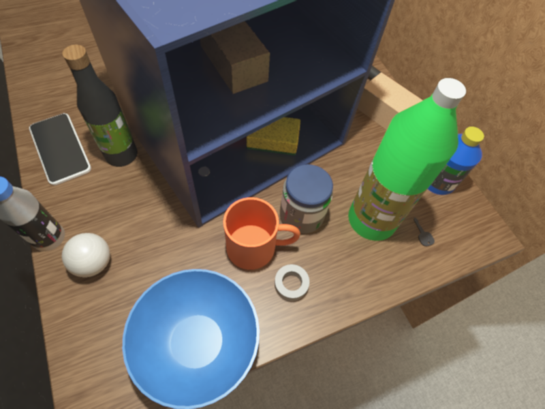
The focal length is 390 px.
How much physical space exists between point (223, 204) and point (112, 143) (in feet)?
0.693

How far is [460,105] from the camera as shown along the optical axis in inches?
36.56

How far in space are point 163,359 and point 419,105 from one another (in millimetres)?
481

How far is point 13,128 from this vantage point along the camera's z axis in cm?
75.3

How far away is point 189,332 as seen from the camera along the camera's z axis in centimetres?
58.5

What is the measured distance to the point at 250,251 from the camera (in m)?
0.574

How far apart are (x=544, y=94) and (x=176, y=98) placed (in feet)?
2.179

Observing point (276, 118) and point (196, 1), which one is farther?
point (276, 118)

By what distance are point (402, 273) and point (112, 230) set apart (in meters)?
0.491

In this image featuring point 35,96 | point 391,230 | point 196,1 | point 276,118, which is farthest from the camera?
point 35,96

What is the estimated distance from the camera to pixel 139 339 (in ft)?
1.805

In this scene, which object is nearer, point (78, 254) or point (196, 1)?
point (196, 1)

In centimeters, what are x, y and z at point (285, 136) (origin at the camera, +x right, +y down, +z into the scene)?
(2.3, -12.4, 72.4)

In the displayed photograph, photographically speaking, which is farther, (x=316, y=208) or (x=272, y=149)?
(x=272, y=149)

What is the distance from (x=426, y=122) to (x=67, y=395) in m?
0.586

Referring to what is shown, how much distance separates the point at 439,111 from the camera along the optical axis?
1.453 ft

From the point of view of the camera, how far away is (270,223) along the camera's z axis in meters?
0.631

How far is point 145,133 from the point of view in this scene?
64.3 cm

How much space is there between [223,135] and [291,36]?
0.231m

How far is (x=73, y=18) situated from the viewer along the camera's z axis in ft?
2.999

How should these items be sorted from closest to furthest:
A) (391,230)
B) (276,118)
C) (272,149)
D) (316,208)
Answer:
(276,118)
(316,208)
(391,230)
(272,149)

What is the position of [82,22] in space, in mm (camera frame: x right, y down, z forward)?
(-438, -420, 910)

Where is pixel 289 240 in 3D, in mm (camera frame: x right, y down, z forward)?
(28, 59, 634)
